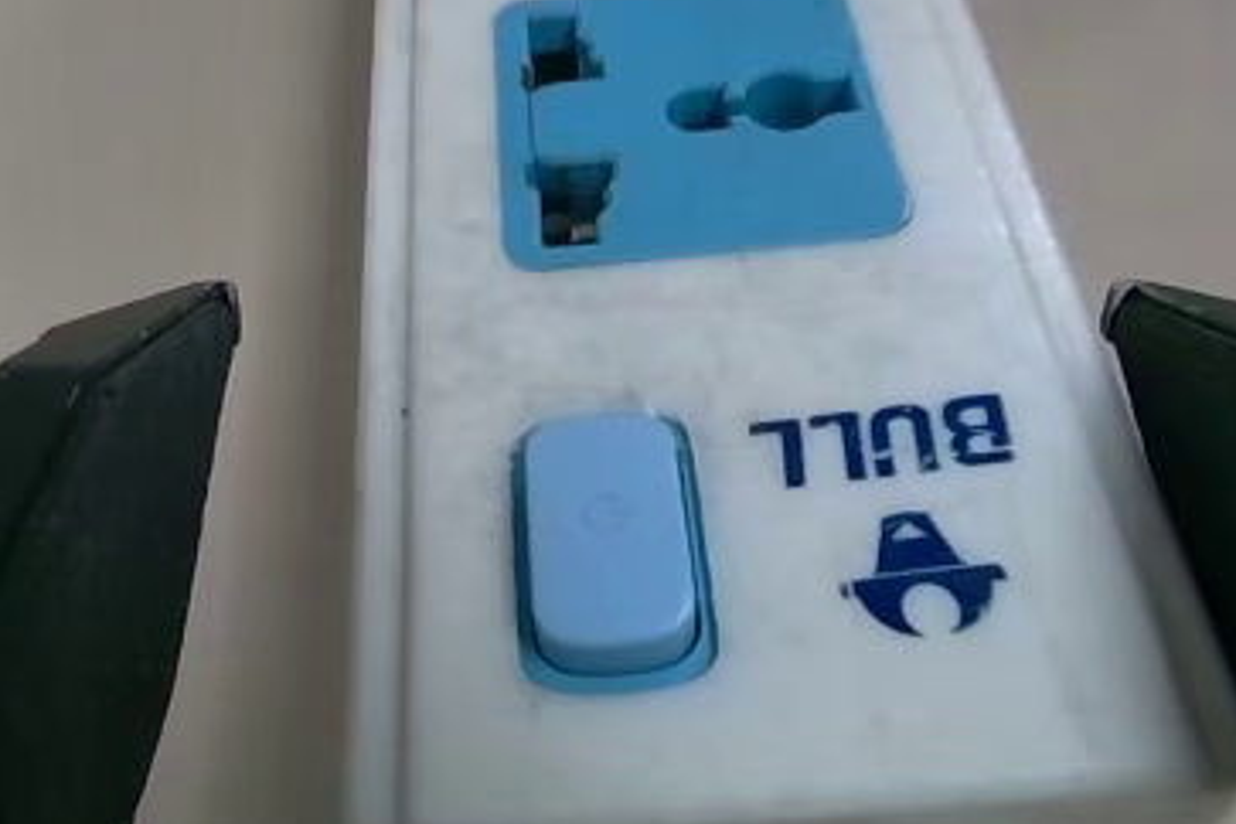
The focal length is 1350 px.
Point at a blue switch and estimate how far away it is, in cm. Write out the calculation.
Pixel: (607, 546)
Edge pixels: (593, 413), (623, 690)
Size in pixels = sqrt((623 - 593)**2 + (690 - 413)**2) = 279 px
Real size ~ 1.9 cm
Depth = focal length * real size / size in pixels = 1350 * 1.9 / 279 = 9.2 cm
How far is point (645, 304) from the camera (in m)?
0.104
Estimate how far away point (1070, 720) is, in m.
0.081
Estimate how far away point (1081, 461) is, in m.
0.092
